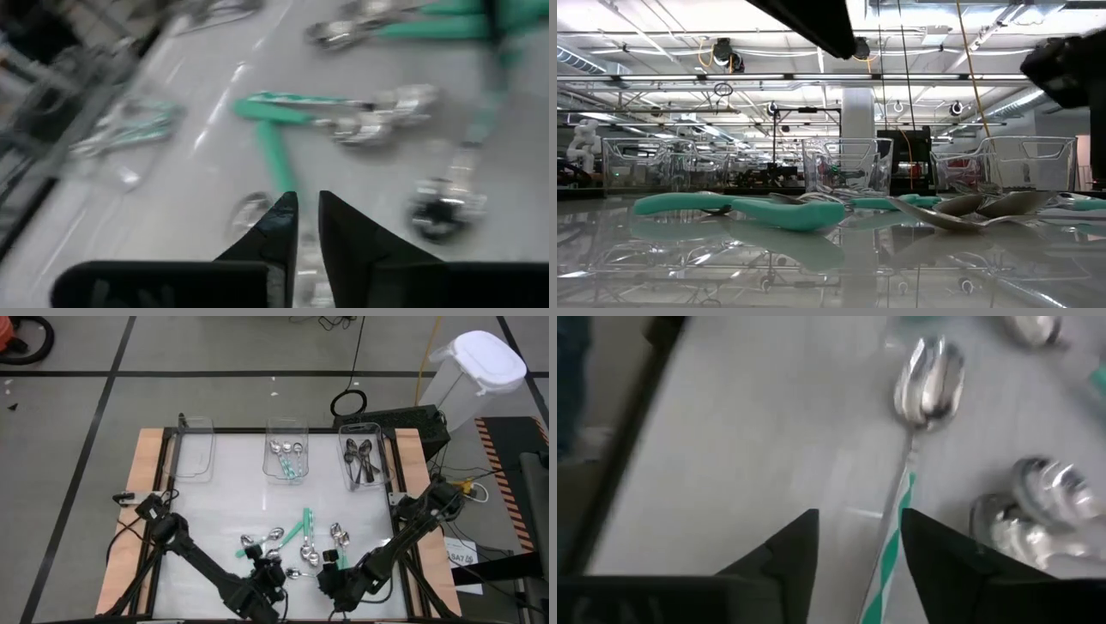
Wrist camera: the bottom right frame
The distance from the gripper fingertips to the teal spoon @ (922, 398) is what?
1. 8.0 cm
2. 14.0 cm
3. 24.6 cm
1
